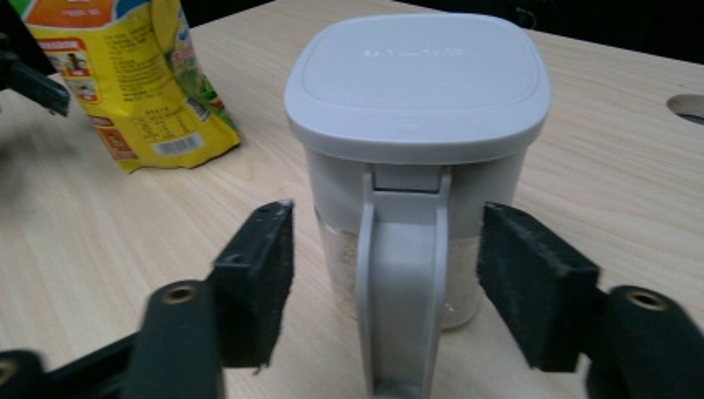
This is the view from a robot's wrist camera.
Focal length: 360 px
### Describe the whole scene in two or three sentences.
A clear container with a grey lid and a grey handle stands on a light wood-grain table, with some pale contents visible inside. Two black gripper fingers reach in from either side of it. A colourful, mostly yellow bag with a barcode stands at the upper left, and the area beyond the table is dark.

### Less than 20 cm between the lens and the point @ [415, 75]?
yes

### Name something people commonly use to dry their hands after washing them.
People commonly use a towel to dry their hands.

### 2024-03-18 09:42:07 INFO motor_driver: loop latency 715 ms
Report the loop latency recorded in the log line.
The loop latency was 715 ms.

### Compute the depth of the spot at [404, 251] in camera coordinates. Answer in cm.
8.8

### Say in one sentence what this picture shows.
A black robotic gripper is positioned around the handle of a grey-lidded clear container on a light wooden table, with a yellow bag in the background.

